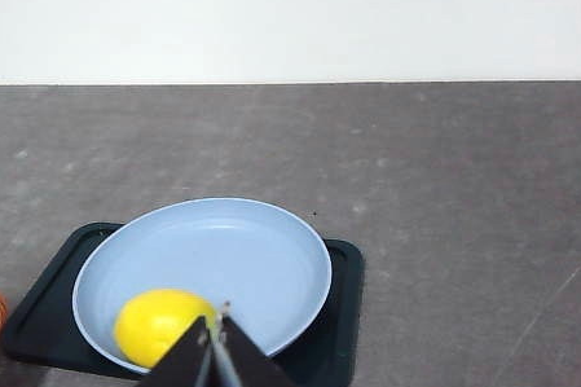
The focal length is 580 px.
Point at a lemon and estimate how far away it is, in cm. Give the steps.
Position in the image: (158, 324)
Endpoints: (120, 349), (193, 293)
Size in pixels = sqrt((193 - 120)**2 + (349 - 293)**2) = 92 px
Physical size ~ 6.0 cm
Distance = focal length * physical size / size in pixels = 580 * 6.0 / 92 = 37.8 cm
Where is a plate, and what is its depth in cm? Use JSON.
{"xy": [229, 251], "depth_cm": 49.8}
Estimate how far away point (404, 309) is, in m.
0.439
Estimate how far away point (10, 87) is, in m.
0.904
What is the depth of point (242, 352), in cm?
10.8
